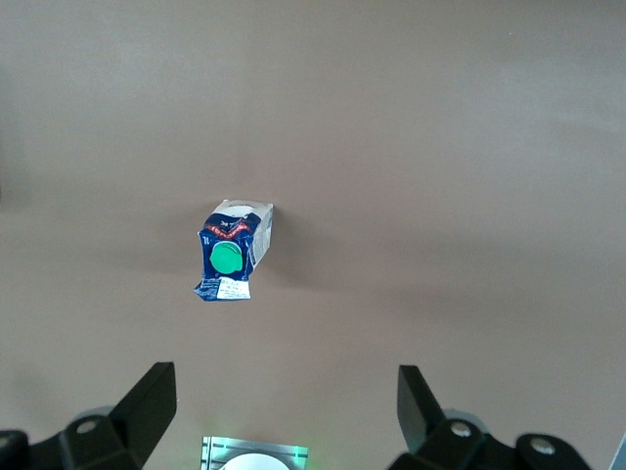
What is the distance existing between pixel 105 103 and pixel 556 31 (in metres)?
0.63

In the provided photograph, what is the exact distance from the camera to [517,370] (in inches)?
25.67

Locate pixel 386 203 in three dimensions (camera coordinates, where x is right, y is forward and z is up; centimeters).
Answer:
(10.8, 57.4, 5.0)

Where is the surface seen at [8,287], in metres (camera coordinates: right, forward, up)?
(-0.499, 0.609, -0.083)

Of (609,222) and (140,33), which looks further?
(609,222)

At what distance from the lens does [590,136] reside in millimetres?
548

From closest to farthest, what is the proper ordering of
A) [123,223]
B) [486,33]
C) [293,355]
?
[486,33] < [123,223] < [293,355]

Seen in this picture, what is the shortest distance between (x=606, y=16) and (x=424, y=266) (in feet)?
1.37

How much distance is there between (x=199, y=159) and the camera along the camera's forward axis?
556 millimetres

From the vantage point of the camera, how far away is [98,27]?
0.51 metres

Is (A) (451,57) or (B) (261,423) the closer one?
(A) (451,57)

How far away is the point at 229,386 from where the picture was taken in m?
0.66

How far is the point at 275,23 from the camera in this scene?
19.99 inches

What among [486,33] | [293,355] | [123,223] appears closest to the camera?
[486,33]

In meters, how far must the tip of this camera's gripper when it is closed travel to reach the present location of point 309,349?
0.49

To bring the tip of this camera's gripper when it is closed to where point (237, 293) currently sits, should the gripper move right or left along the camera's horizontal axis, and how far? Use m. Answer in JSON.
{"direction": "left", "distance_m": 0.073}

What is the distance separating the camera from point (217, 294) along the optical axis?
40.8 centimetres

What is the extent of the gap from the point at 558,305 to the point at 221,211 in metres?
0.56

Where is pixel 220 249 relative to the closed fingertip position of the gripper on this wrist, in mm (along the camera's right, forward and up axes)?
(-88, 229, 47)

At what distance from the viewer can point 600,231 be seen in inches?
23.09

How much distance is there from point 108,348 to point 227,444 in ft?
0.91

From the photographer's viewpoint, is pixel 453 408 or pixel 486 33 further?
pixel 453 408

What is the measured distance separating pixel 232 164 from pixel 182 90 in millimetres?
121

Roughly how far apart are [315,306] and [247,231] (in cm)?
24.7

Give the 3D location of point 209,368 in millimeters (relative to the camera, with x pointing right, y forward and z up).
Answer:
(-182, 649, -227)

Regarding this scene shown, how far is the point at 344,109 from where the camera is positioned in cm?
53.7

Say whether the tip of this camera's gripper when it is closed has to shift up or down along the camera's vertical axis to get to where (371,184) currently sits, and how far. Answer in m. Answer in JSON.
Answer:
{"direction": "up", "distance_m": 0.137}
